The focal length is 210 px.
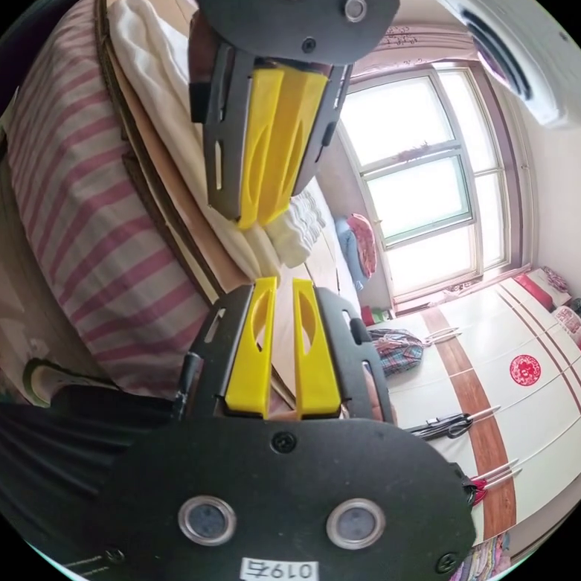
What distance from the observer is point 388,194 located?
2.565 m

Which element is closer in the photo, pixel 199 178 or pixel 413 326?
pixel 199 178

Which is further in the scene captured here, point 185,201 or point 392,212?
point 392,212

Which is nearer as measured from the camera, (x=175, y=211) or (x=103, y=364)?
(x=175, y=211)

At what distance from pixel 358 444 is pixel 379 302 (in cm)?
327.6

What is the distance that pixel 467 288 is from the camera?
8.695ft

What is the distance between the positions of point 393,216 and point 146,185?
315.1 cm

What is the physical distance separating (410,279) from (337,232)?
1.807 meters

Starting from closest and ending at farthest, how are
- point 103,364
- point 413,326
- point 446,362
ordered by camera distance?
point 103,364, point 446,362, point 413,326

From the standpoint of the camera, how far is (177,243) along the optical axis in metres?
0.224

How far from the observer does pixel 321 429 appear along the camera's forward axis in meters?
0.050

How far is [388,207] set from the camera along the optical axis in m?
2.651

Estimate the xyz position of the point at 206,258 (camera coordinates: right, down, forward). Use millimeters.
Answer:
(-99, -37, 233)

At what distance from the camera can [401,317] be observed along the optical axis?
2.824 metres

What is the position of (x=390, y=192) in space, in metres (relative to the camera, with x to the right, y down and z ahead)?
(1.401, -1.354, 2.550)

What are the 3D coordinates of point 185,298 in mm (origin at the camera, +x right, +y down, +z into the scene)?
(-139, 11, 257)

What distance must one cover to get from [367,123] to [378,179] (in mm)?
780

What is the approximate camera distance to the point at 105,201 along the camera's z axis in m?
0.176

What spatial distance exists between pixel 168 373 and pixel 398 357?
2.256 meters

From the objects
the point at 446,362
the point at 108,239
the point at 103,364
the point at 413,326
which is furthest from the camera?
the point at 413,326

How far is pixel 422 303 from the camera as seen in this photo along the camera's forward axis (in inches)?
112.39

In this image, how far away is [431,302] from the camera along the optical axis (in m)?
2.790

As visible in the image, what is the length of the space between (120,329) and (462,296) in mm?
3681
